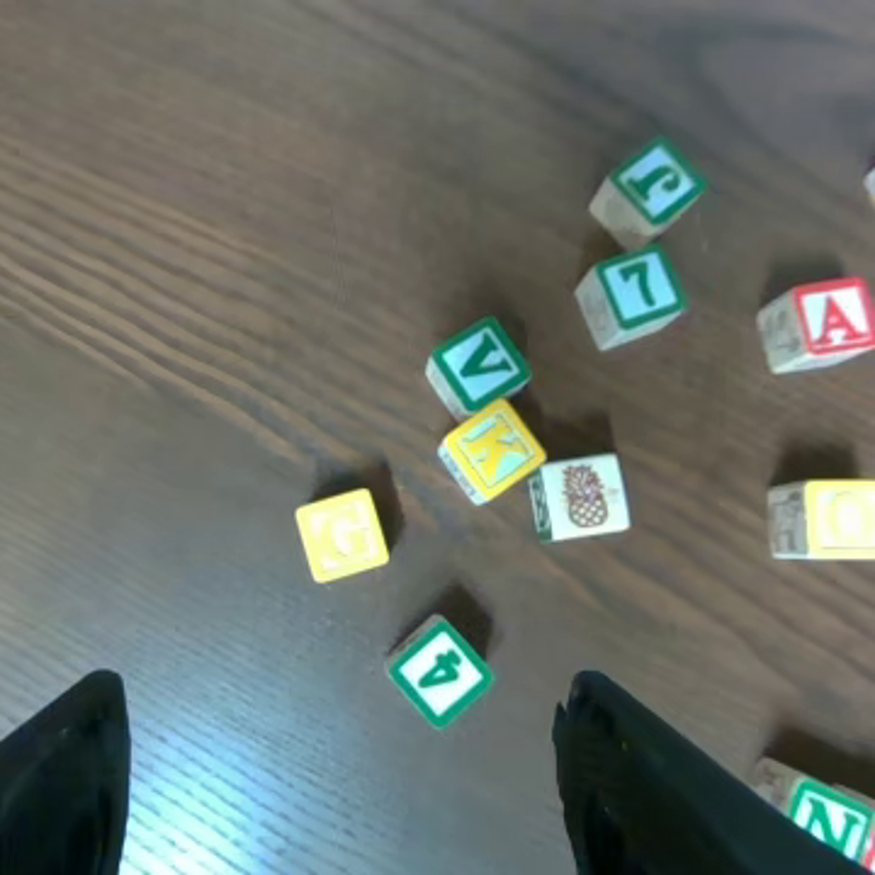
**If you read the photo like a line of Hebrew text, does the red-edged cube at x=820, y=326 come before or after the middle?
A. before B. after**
A

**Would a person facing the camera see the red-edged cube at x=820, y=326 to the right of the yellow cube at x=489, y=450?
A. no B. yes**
A

